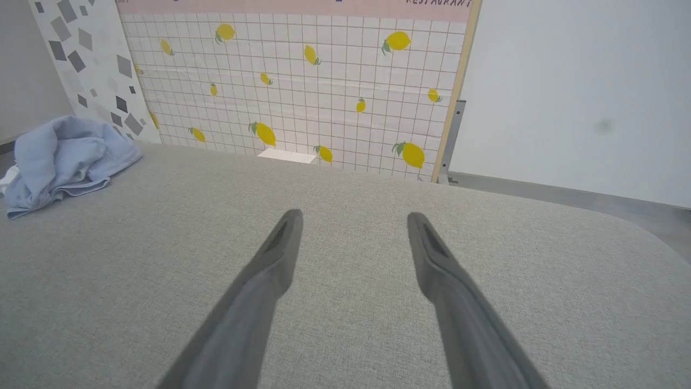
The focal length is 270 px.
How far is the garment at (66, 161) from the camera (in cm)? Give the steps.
Real size ≈ 12.2 cm
Opposite edges: (52, 120), (78, 195)
Size in the image = √((78 - 52)² + (195 - 120)²) = 79 px
Distance = focal length × real size / size in the image = 270 × 12.2 / 79 = 41.7 cm
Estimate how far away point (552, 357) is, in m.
0.22
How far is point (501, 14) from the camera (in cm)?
83.3
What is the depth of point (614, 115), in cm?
89.0
